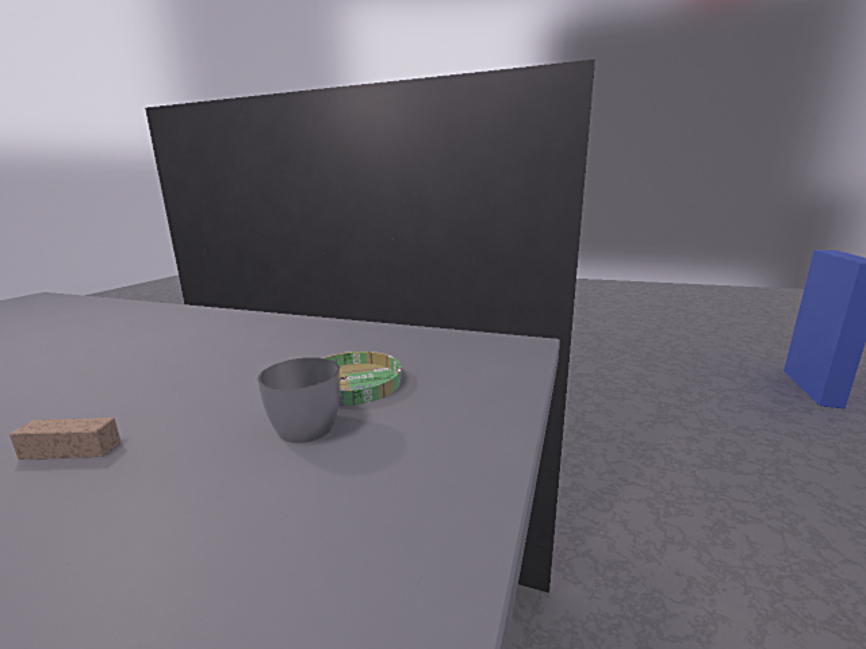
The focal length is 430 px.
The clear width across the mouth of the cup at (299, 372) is 5.8 centimeters.
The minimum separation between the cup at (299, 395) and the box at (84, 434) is 11.2 centimeters.
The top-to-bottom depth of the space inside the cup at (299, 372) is 4.4 centimeters.
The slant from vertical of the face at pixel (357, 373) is 90°.
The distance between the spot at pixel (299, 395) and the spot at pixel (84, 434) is 15.9 centimeters.
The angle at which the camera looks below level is 18°.
